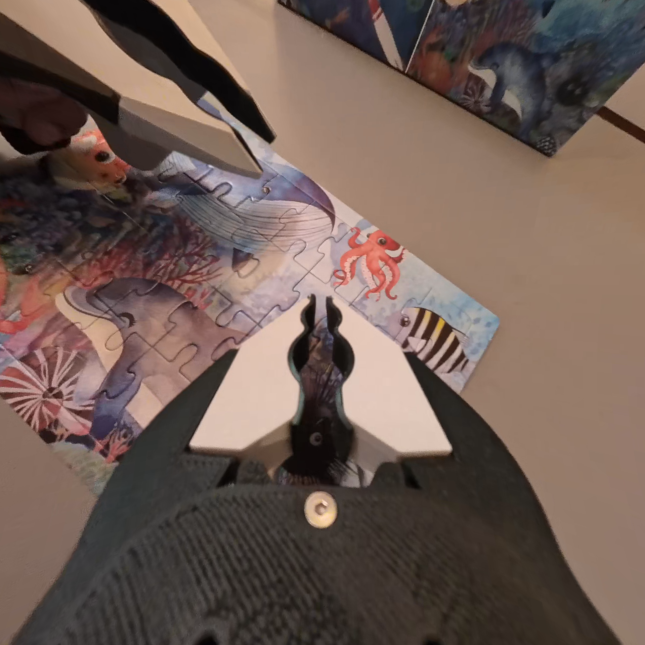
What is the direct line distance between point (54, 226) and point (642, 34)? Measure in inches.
~15.3 in

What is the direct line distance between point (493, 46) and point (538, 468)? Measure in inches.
~11.9 in

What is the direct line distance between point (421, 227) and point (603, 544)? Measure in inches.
~8.2 in

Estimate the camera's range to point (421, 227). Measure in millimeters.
~198 mm

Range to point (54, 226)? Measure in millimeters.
~165 mm

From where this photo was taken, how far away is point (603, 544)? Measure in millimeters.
~143 mm

